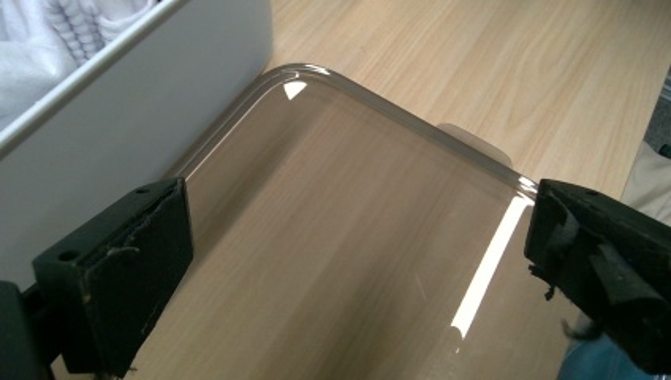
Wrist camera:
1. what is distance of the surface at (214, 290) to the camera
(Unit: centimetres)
15.3
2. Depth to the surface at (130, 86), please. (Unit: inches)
4.8
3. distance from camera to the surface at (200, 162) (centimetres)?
17.5
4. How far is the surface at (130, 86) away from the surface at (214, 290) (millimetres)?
89
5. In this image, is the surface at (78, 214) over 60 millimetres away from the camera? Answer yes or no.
yes
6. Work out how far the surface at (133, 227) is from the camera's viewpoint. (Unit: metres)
0.068
